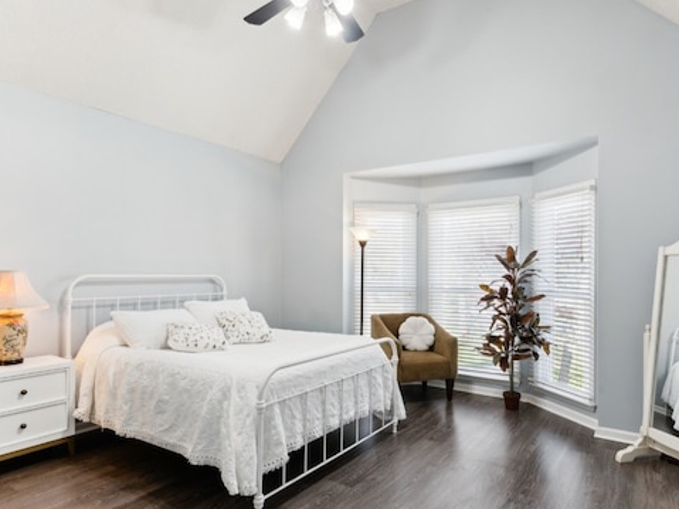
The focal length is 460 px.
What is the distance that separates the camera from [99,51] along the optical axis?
12.3ft

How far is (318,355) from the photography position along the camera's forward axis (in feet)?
10.0

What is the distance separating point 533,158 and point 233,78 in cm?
308

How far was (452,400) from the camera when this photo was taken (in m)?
4.70

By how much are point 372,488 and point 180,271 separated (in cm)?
283

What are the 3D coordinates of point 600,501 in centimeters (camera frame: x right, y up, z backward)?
(154, -145, -263)

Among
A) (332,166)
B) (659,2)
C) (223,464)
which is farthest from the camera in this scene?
(332,166)

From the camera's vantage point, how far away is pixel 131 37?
149 inches

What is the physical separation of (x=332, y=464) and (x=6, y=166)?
10.5 feet

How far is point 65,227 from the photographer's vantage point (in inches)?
152

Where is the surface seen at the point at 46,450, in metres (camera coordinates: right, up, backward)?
(-2.19, -1.47, -3.64)

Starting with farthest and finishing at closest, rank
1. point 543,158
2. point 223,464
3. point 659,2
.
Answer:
point 543,158 → point 659,2 → point 223,464

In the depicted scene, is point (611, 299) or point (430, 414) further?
point (430, 414)

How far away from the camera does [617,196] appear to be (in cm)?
352

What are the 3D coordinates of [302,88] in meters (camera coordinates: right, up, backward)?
(-0.40, 1.87, -5.21)

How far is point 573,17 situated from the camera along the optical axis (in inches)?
147

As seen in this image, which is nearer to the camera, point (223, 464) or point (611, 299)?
point (223, 464)

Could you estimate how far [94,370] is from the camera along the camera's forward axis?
3566mm

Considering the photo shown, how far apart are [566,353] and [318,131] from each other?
3.64 m

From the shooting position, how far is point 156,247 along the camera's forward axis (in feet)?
14.7

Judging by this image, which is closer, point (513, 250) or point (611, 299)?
point (611, 299)

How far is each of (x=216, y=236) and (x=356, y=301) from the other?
175 centimetres

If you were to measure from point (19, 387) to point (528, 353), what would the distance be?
4021mm
